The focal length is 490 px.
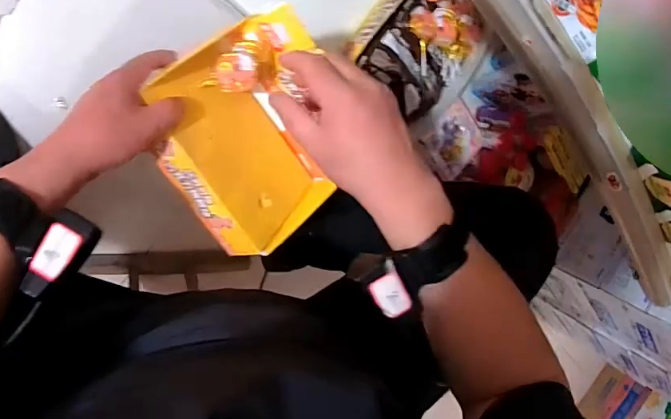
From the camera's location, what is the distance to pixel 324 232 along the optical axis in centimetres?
69.2

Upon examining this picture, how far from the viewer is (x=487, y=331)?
382 mm

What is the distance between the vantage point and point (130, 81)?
1.252 ft

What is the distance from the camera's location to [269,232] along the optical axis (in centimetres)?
49.0

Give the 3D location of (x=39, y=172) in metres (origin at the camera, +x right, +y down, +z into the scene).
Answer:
(-0.210, -0.022, 0.305)

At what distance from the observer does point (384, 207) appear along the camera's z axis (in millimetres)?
379

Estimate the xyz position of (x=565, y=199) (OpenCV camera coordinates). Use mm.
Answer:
(423, -6, 829)

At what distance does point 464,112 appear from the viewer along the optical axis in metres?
0.719

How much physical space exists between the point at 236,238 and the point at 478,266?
0.231 metres

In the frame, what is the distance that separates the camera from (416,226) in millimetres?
380

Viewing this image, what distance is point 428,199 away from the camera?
37.7 centimetres

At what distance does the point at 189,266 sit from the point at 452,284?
60.2 cm

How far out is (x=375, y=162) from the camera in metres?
0.369

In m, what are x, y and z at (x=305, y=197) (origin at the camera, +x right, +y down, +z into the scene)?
(-0.032, -0.013, 0.525)
